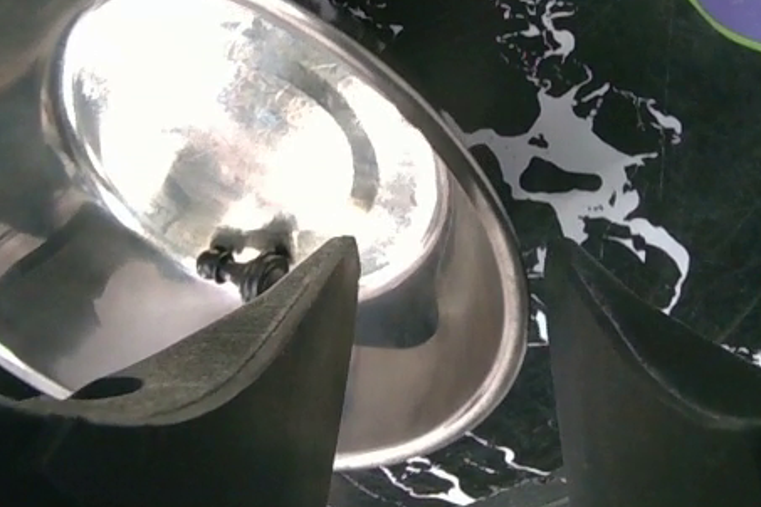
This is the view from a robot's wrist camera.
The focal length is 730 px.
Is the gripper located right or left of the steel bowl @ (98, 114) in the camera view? right
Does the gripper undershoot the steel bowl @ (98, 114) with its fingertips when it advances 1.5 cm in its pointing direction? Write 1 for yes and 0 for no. 1
